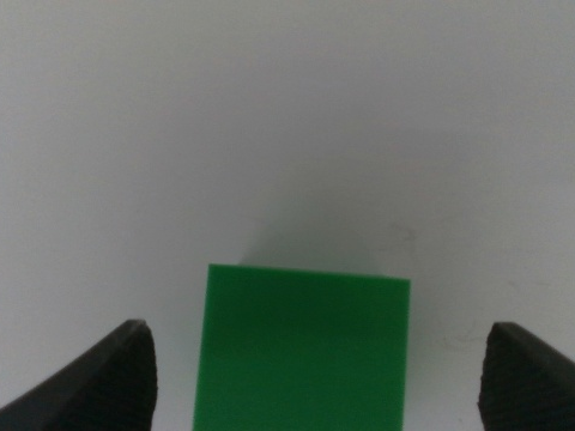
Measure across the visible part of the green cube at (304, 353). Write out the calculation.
True size ≈ 5.4 cm
Endpoints: (202, 347), (406, 360)
Size in pixels = sqrt((406 - 202)^2 + (360 - 347)^2) = 204 px
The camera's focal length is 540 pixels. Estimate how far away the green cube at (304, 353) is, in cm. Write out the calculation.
Distance = focal length * true size / size in pixels = 540 * 5.4 / 204 = 14.3 cm
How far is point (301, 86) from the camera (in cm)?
17.9
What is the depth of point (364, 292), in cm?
14.5
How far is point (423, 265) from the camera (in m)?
0.175
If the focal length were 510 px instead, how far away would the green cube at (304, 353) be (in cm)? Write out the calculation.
Distance = focal length * true size / size in pixels = 510 * 5.4 / 204 = 13.5 cm
